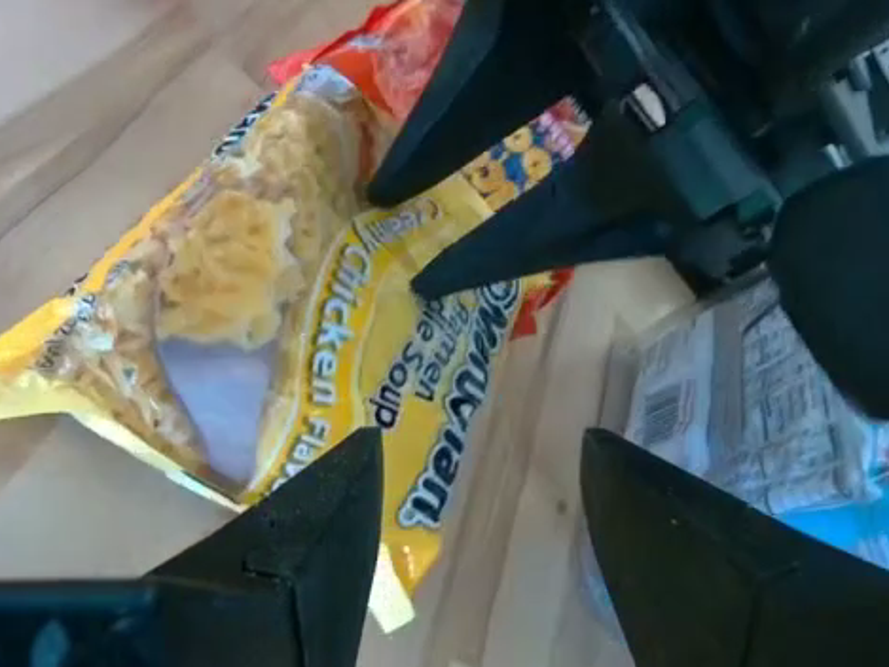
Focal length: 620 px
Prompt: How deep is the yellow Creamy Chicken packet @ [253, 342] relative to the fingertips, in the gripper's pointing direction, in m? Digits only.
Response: 0.031

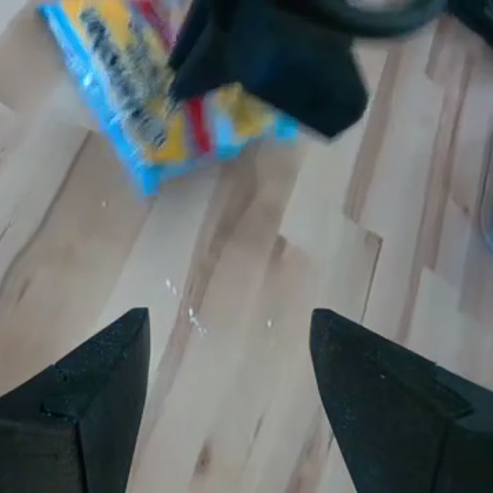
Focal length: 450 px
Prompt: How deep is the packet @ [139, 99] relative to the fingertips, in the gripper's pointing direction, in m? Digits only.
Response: 0.188

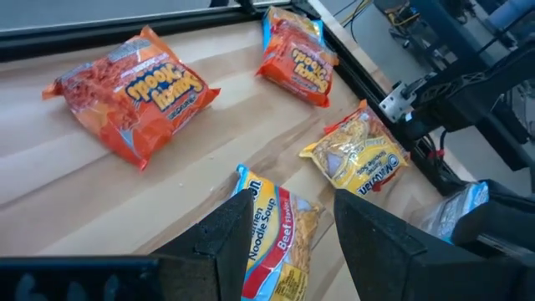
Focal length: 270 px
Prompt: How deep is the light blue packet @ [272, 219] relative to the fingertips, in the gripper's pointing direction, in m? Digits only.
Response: 0.152

